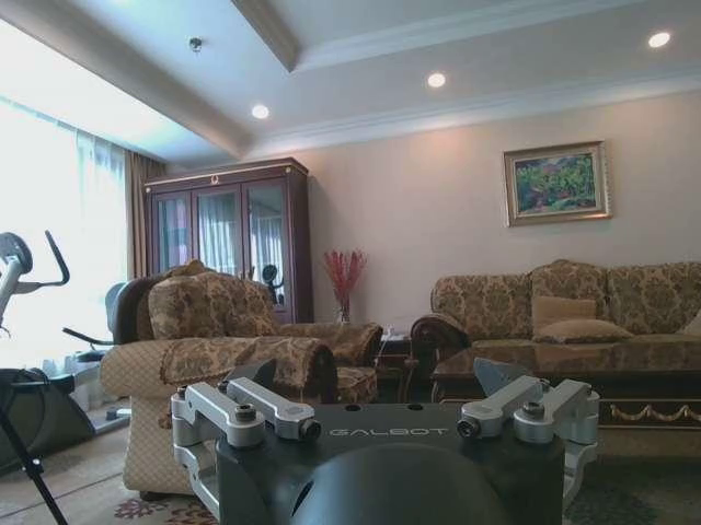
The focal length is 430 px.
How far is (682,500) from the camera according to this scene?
1569mm

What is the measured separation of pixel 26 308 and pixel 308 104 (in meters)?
2.672

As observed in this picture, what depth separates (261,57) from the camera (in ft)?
9.658

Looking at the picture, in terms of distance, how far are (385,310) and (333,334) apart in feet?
4.678

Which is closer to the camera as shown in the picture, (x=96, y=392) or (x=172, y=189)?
(x=96, y=392)

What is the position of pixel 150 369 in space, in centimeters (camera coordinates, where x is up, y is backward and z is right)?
(-38.1, -161.3, -75.7)

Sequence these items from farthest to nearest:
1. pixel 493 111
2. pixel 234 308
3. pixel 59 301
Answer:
1. pixel 493 111
2. pixel 59 301
3. pixel 234 308

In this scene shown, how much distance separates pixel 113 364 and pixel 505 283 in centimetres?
268.8

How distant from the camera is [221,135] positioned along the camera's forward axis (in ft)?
12.976

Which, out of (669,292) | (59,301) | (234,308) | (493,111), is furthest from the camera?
(493,111)

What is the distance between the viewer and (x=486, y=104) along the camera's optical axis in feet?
12.149

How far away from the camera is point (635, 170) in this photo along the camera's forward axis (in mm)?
3391

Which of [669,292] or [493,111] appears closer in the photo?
[669,292]

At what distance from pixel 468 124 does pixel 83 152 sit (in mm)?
3330

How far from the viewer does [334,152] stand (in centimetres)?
404.8

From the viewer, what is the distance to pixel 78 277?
3528 mm

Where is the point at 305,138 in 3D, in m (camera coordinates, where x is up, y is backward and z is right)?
(1.239, -4.125, -0.451)

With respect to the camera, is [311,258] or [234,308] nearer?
[234,308]

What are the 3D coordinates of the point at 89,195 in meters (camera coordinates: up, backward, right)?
(0.628, -3.706, -2.273)

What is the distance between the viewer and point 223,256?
3.871 m

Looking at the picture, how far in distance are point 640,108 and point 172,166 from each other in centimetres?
429.9

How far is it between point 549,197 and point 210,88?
2832mm

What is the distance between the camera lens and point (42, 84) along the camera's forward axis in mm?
2785
